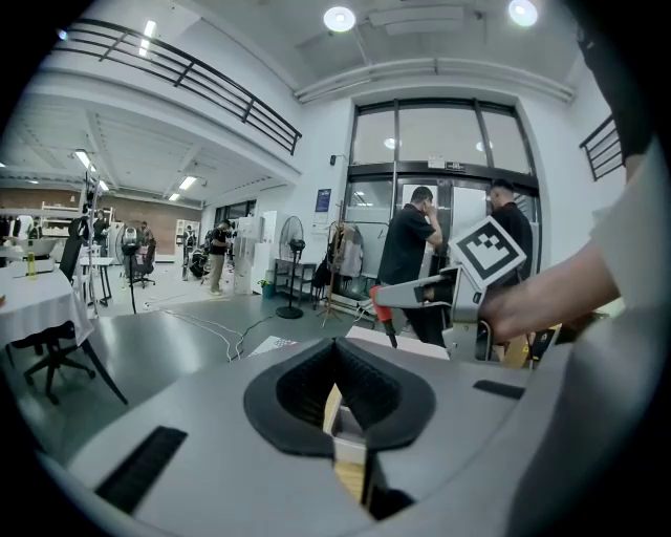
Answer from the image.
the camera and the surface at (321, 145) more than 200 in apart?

no

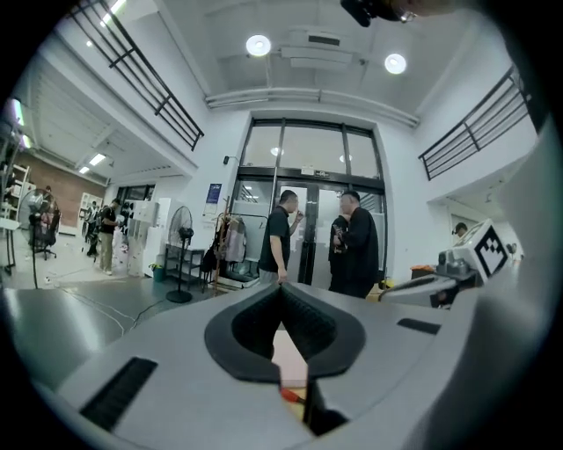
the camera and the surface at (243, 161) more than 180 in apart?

no

